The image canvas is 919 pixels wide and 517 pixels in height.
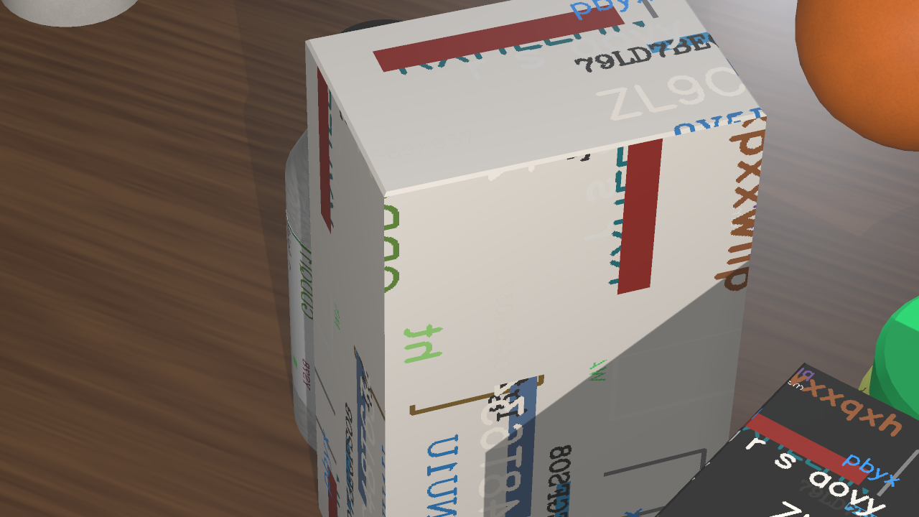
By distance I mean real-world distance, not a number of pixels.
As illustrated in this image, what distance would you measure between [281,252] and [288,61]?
0.098 meters

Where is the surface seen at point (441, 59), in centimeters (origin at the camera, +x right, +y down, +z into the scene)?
(-0.4, -4.7, 61.9)

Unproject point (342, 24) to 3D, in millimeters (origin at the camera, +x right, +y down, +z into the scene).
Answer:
(-40, -81, 903)

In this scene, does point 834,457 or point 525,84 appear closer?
point 834,457

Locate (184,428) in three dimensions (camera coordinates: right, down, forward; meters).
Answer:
(-0.079, 0.049, 0.755)

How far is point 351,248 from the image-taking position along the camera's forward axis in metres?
0.624

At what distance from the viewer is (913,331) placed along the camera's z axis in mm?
622

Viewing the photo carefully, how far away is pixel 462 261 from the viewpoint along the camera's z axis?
603 mm

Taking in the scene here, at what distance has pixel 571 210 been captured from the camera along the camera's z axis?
0.604m

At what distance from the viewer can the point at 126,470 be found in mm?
743

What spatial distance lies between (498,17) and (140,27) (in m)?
0.294

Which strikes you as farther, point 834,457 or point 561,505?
point 561,505

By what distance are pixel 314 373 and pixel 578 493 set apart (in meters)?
0.096

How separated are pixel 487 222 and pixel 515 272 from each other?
19 mm

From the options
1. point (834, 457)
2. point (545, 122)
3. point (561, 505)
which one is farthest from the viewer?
point (561, 505)

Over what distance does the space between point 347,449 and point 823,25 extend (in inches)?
9.34

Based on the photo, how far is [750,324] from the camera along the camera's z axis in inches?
31.19

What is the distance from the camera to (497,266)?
608 millimetres

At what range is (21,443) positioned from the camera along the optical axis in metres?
0.750

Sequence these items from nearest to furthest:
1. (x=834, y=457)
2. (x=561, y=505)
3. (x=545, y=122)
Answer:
(x=834, y=457)
(x=545, y=122)
(x=561, y=505)

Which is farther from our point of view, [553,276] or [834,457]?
[553,276]

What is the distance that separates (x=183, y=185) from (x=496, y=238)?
255 mm

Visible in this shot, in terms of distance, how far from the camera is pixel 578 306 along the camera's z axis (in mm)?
625
